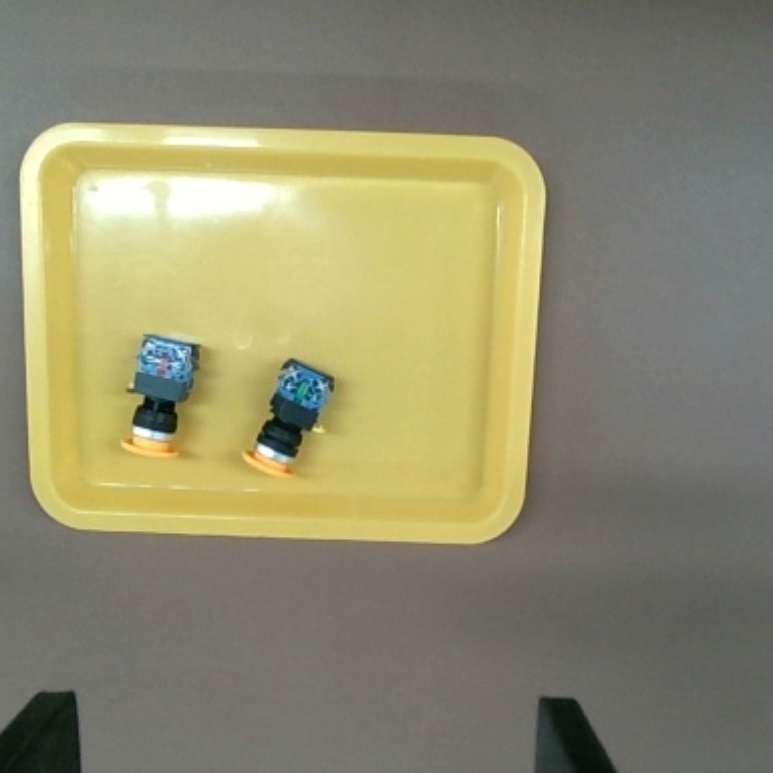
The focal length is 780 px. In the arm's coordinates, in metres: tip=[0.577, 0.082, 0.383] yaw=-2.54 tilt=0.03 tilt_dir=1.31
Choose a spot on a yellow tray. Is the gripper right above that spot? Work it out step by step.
Yellow tray: at (373, 256)
Spot straight below the gripper: (358, 441)
Error right in the image ≈ 0.013 m
Error up in the image ≈ 0.126 m
Image right, in the arm's axes = (cos(yaw), sin(yaw)) = (cos(-2.54), sin(-2.54)) = (-0.824, -0.566)
Image up, in the arm's axes = (-sin(yaw), cos(yaw)) = (0.566, -0.824)
Move = error right × image right + error up × image up = 0.013 × (-0.824, -0.566) + 0.126 × (0.566, -0.824) = (0.061, -0.111) m
New position = tip + move = (0.577, 0.082) + (0.061, -0.111) = (0.638, -0.029) m
Distance to move = √(0.061² + (-0.111)²) = 0.127 m
Lined up (within 0.02 m)? 0.127 ≥ 0.02, so no
